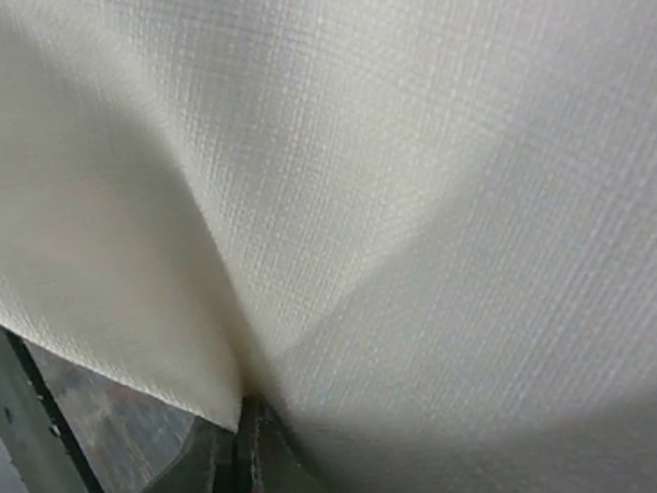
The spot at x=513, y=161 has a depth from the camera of 8.5 cm.
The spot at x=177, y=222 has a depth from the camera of 12.4 cm.
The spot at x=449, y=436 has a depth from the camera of 10.3 cm.
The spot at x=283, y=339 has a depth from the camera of 12.0 cm.
